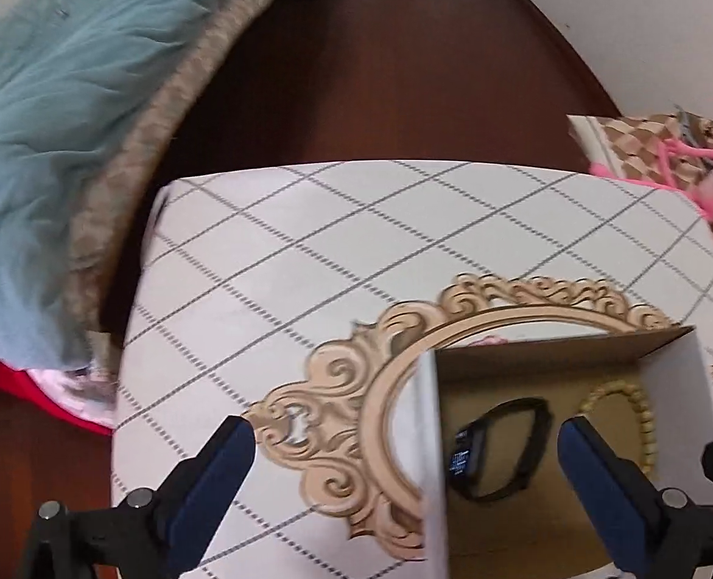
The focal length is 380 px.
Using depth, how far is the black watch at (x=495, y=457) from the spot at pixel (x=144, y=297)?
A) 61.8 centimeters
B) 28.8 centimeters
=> B) 28.8 centimeters
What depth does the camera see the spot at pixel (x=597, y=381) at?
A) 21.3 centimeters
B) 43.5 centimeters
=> A) 21.3 centimeters
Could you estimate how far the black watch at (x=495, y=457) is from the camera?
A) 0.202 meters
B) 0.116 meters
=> A) 0.202 meters
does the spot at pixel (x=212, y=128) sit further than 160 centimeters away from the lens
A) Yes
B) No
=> B) No
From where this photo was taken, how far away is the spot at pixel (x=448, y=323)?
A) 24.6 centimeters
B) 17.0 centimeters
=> A) 24.6 centimeters
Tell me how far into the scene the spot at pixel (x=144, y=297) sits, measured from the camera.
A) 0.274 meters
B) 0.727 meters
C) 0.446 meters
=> A) 0.274 meters
